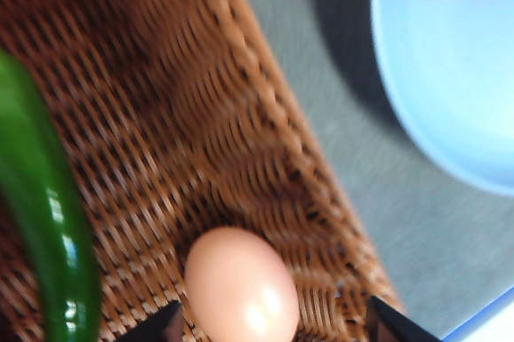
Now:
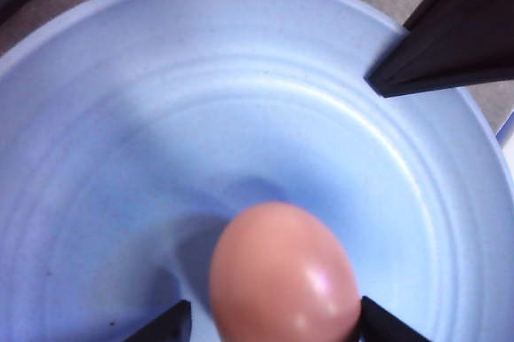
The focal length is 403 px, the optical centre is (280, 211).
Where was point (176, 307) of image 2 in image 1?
on the gripper
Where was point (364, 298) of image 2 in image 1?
on the gripper
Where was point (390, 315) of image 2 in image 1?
on the gripper
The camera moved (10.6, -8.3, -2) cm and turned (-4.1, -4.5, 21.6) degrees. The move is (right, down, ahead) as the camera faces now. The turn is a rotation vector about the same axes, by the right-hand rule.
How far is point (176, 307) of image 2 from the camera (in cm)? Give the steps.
Match in image 1: it moves with the camera, so can't triangulate
Depth by eye ~ 11.6 cm
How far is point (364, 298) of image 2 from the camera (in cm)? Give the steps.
Match in image 1: it moves with the camera, so can't triangulate
Depth by eye ~ 12.6 cm
